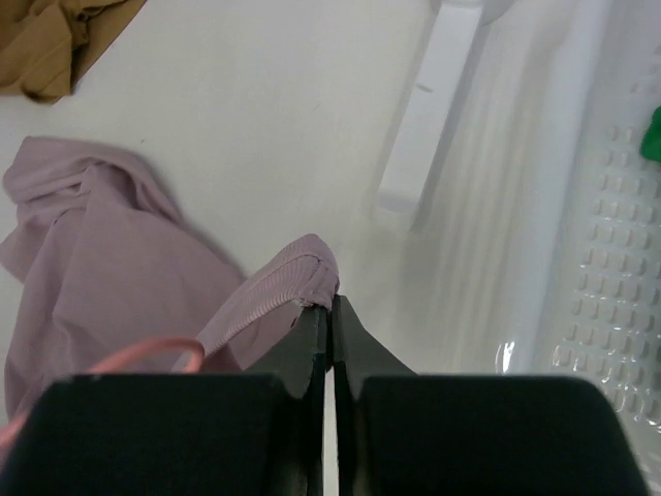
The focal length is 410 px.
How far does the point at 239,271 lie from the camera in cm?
31.4

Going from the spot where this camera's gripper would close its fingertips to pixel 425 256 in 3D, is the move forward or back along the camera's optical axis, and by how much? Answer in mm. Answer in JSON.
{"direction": "forward", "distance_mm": 128}

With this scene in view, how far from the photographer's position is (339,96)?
30.9 cm

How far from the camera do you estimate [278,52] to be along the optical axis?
1.076 feet

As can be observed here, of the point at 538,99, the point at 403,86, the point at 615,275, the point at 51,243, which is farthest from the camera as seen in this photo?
the point at 51,243

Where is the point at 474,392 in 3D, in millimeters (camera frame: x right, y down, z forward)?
(12, 12, 34)

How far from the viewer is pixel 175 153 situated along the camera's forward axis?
34.4 centimetres

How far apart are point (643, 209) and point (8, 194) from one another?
0.50m

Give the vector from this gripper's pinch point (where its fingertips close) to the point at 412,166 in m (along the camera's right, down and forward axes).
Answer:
(0.053, -0.076, 0.118)

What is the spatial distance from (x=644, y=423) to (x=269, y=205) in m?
0.28

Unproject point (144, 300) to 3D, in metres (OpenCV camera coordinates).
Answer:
(-0.157, 0.039, 0.333)

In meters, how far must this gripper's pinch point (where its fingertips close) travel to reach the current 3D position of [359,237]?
0.15

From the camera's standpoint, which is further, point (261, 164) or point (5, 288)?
point (5, 288)

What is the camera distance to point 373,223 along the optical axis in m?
0.29

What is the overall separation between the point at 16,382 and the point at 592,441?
431 mm

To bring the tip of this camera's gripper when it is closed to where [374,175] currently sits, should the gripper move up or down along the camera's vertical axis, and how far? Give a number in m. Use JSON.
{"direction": "up", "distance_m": 0.075}

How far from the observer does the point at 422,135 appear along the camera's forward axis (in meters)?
0.27

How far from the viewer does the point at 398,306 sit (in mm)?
278

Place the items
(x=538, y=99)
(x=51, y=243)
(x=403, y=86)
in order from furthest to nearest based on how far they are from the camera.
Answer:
(x=51, y=243), (x=403, y=86), (x=538, y=99)

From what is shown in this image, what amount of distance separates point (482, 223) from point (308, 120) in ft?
0.50

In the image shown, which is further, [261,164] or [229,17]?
[229,17]

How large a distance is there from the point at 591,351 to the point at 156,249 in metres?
0.32

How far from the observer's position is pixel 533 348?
25.1cm

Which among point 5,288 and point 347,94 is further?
point 5,288

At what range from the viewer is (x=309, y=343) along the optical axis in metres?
0.10

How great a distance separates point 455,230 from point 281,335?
5.60 inches

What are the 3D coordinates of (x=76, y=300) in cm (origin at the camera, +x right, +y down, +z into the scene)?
(-21.6, 4.0, 33.6)
